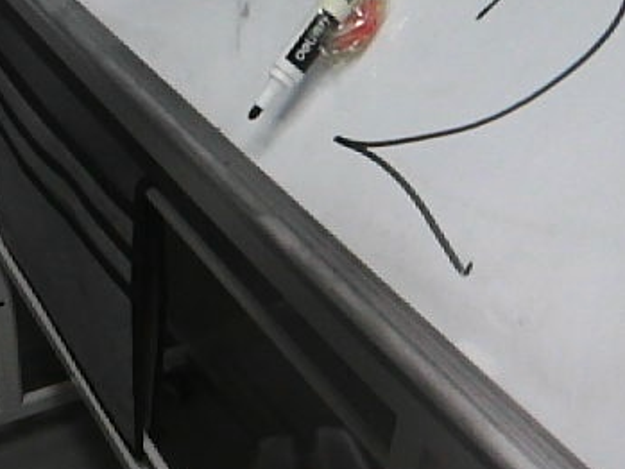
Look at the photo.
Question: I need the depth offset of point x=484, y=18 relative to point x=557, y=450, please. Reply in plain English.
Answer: Depth difference is 86 mm.

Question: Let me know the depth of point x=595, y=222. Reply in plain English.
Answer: Approximately 307 mm.

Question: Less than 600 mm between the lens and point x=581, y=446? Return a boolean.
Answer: true

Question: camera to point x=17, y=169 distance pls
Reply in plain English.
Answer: Maybe 898 mm.

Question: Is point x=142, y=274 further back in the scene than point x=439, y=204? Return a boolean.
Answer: true

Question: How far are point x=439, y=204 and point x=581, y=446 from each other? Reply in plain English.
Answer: 111 mm

